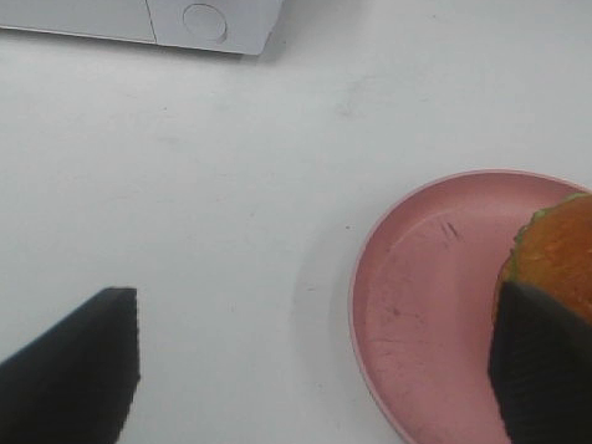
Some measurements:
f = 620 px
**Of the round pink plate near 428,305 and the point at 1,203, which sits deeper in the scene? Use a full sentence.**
Given the round pink plate near 428,305 and the point at 1,203, the farther one from the lens is the point at 1,203.

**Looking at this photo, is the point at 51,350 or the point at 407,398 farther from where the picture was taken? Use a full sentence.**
From the camera's viewpoint, the farther of the point at 51,350 and the point at 407,398 is the point at 407,398.

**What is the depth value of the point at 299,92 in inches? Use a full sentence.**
From where the picture was taken, the point at 299,92 is about 20.1 inches away.

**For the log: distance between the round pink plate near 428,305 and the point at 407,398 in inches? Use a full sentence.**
The distance from the round pink plate near 428,305 to the point at 407,398 is 2.4 inches.

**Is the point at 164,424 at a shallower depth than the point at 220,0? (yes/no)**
yes

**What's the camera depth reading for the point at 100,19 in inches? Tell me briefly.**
The point at 100,19 is at a depth of 20.1 inches.

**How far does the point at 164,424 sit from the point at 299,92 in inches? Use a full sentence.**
As the crow flies, the point at 299,92 to the point at 164,424 is 10.9 inches.

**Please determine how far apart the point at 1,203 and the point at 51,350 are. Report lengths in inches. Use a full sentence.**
The distance of the point at 1,203 from the point at 51,350 is about 15.6 inches.

